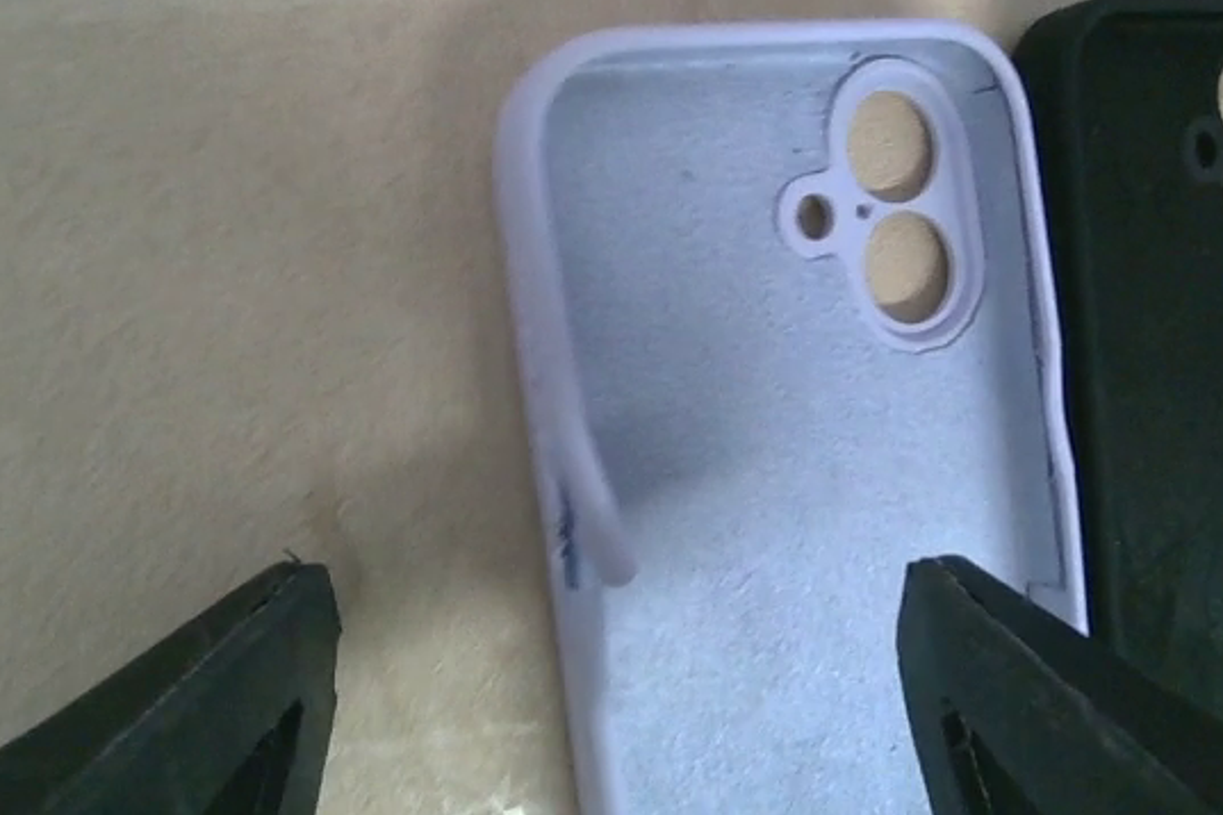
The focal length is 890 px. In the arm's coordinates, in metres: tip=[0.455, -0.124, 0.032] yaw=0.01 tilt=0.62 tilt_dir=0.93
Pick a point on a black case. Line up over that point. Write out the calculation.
Black case: pixel (1196, 338)
Where the gripper would land: (565, 571)
Gap right in the picture ~ 0.113 m
Gap up in the picture ~ 0.027 m
Picture right, in the arm's axes = (cos(yaw), sin(yaw)) = (cos(0.01), sin(0.01)) = (1.000, 0.010)
Picture up, in the arm's axes = (-sin(yaw), cos(yaw)) = (-0.010, 1.000)
Move = gap right * picture right + gap up * picture up = 0.113 * (1.000, 0.010) + 0.027 * (-0.010, 1.000) = (0.113, 0.028) m
Goal = tip + move = (0.455, -0.124) + (0.113, 0.028) = (0.568, -0.096) m
Length of the move = sqrt(0.113**2 + 0.028**2) = 0.116 m
Already lined up (within 0.02 m)? 0.116 >= 0.02, so no
